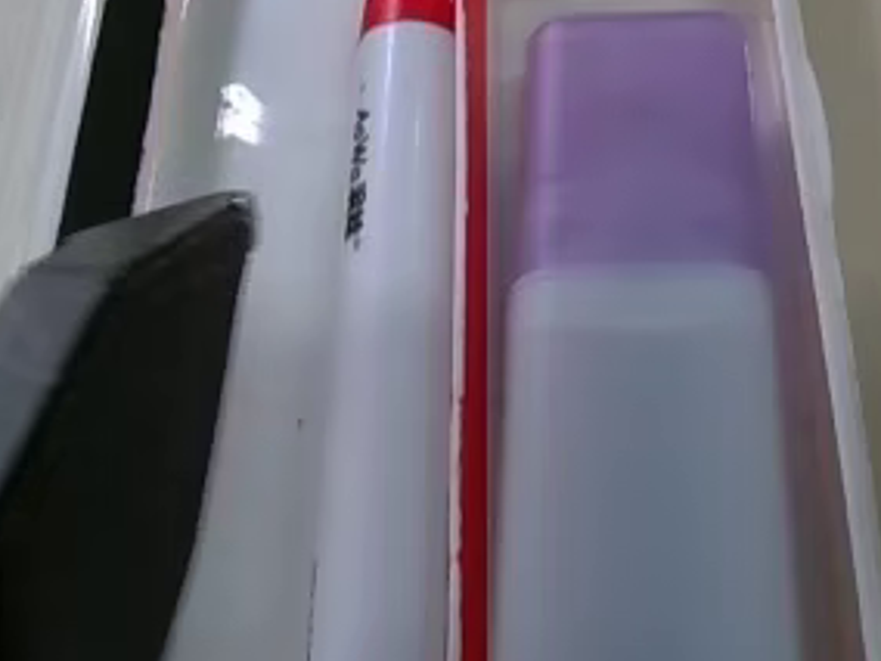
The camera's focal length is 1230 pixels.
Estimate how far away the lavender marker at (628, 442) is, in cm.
11.9
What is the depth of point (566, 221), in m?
0.131
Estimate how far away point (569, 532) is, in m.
0.116
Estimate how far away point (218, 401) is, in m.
0.097
